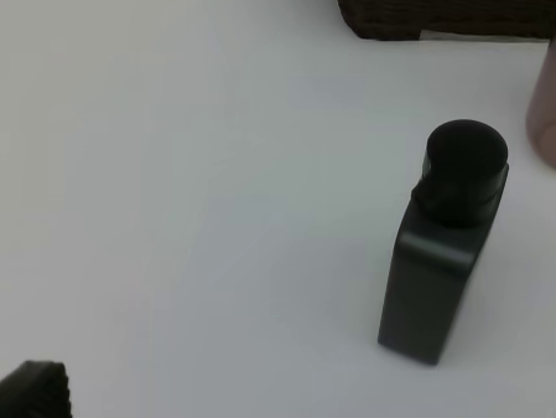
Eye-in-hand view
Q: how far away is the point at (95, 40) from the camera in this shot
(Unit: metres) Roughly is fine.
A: The depth is 0.51 metres.
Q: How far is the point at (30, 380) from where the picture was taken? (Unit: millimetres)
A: It's 111 millimetres away.
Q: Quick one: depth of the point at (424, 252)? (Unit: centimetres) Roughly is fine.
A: Depth: 30 centimetres.
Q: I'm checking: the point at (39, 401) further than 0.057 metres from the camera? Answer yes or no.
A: Yes.
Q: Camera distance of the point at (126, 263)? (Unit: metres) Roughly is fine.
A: 0.42 metres from the camera.
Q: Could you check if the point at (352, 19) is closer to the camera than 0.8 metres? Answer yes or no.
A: Yes.
